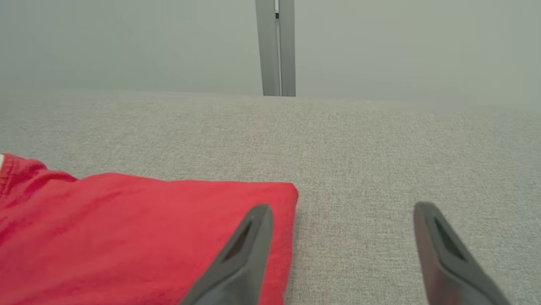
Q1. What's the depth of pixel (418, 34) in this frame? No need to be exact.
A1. 26 in.

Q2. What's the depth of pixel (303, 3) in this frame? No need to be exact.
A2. 26 in.

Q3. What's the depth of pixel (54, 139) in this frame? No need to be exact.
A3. 15 in.

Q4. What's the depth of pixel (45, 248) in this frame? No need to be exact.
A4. 8 in.

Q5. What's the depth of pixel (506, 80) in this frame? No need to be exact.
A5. 26 in.

